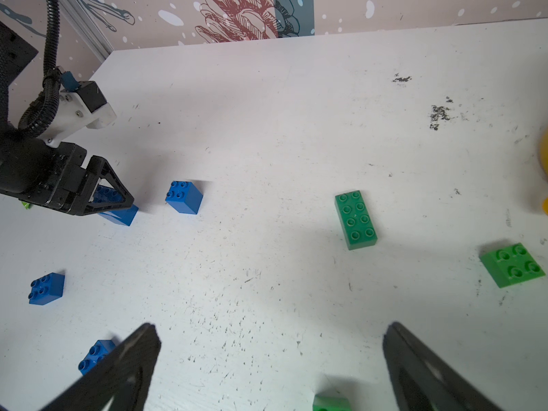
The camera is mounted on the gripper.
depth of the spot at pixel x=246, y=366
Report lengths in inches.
9.9 inches

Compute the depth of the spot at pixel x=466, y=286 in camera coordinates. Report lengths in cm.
24.4 centimetres

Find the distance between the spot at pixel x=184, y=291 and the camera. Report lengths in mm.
301 millimetres

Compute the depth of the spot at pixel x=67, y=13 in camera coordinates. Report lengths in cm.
60.2 centimetres

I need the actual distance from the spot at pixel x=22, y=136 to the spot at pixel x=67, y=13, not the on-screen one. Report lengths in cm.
64.4 centimetres

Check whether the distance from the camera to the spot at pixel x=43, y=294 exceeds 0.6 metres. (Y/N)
N

